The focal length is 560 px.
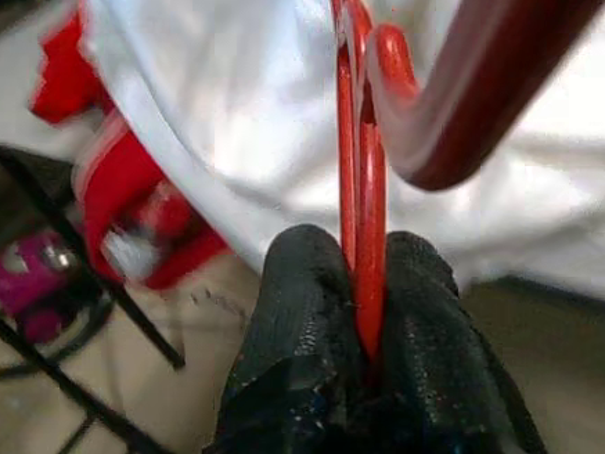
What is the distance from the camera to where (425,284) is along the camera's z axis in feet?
0.240

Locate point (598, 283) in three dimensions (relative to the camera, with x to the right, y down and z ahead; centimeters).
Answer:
(11.3, 2.1, 21.6)

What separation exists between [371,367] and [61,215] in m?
0.820

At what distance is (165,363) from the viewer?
1.057 meters

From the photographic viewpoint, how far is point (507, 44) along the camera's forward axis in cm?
4.7

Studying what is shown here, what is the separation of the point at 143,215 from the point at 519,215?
0.738 feet

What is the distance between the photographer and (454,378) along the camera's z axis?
0.061 meters

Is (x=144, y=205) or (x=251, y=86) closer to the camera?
(x=251, y=86)

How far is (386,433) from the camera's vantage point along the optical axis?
0.060m

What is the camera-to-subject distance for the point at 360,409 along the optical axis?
62 millimetres

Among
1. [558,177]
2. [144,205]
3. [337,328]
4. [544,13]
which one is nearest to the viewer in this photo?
[544,13]

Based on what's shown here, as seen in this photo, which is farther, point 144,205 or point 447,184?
point 144,205

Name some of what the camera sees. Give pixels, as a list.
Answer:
- red wire [360, 259]

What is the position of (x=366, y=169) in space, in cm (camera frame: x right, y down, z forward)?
(0.9, -0.8, 7.7)

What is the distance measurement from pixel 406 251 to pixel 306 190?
0.142 metres

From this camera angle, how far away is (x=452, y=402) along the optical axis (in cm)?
5.9

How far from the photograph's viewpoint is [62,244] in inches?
46.21
